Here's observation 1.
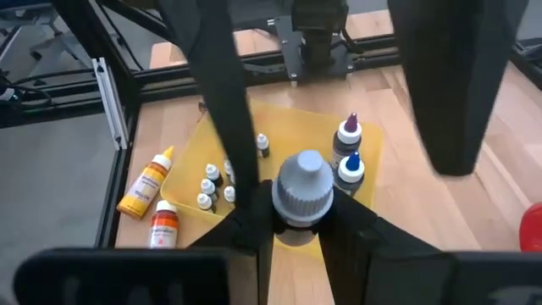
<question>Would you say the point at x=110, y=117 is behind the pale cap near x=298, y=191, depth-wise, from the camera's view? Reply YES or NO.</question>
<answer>YES</answer>
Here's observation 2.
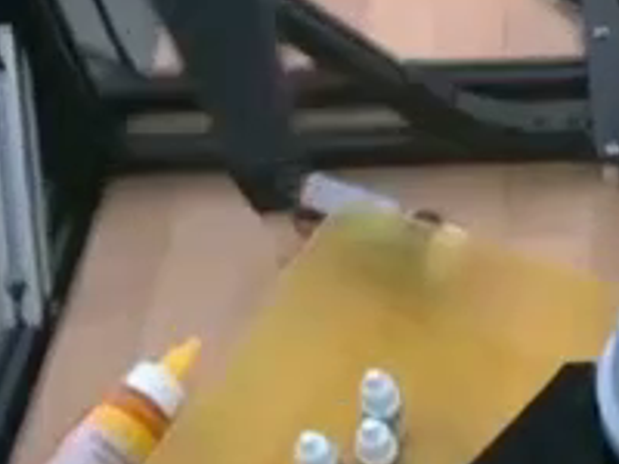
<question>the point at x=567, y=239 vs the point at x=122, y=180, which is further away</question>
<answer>point at x=122, y=180</answer>
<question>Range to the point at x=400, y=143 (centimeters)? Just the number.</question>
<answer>59.5</answer>
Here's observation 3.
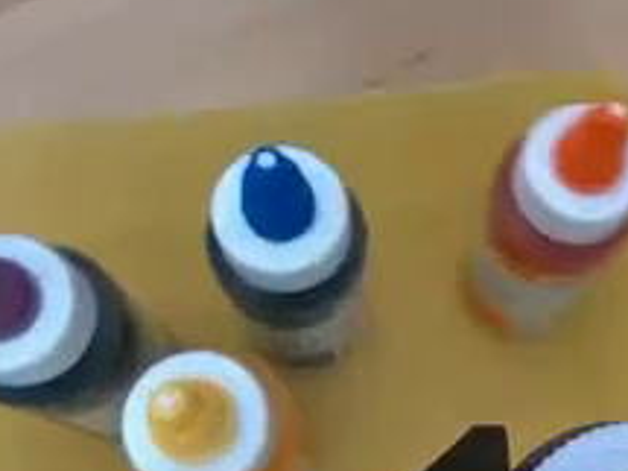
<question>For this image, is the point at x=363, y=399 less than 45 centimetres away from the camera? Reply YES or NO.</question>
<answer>YES</answer>
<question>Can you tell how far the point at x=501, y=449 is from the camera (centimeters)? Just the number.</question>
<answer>9.3</answer>
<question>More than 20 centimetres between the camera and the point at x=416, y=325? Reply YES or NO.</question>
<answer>YES</answer>
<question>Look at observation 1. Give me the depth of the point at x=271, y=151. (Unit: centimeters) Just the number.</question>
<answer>43.9</answer>
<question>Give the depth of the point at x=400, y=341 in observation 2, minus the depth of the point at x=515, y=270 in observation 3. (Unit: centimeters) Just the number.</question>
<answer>28.3</answer>
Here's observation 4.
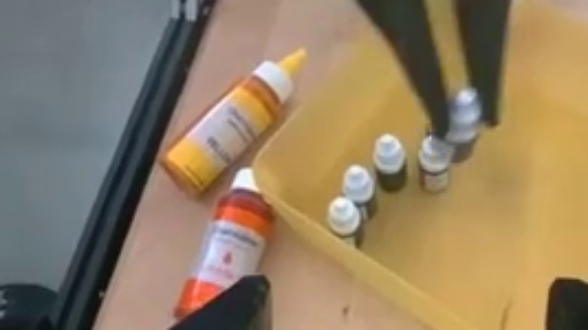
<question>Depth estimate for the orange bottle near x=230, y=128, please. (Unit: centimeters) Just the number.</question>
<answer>44.5</answer>
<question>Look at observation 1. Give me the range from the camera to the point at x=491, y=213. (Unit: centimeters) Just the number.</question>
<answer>35.8</answer>
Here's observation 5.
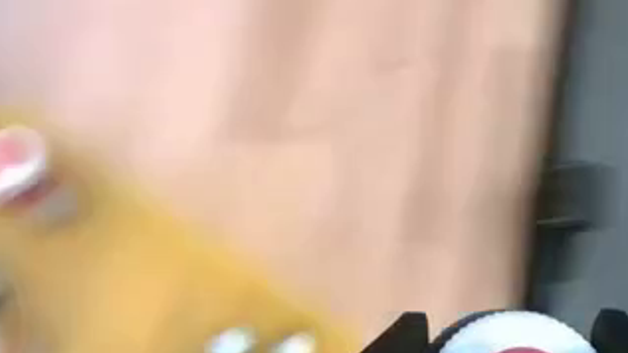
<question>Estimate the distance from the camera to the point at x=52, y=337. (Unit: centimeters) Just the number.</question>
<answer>40.5</answer>
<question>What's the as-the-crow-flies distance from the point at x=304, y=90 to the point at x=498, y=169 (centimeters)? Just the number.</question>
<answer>16.4</answer>
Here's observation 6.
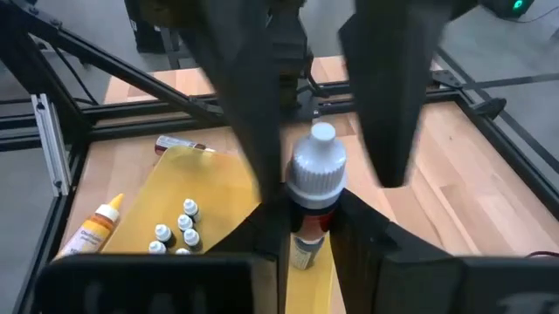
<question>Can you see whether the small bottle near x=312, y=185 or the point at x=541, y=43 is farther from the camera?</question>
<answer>point at x=541, y=43</answer>
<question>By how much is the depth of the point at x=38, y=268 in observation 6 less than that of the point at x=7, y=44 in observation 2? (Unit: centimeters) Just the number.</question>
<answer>21.6</answer>
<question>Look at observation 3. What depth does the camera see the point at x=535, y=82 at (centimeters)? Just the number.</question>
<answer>30.8</answer>
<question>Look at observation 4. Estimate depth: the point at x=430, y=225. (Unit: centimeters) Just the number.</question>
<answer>41.6</answer>
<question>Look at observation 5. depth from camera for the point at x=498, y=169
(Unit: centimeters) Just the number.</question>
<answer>50.0</answer>
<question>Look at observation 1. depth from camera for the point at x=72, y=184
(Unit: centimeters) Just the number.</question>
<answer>145.2</answer>
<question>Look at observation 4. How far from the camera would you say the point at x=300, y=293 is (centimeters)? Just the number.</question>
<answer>41.1</answer>
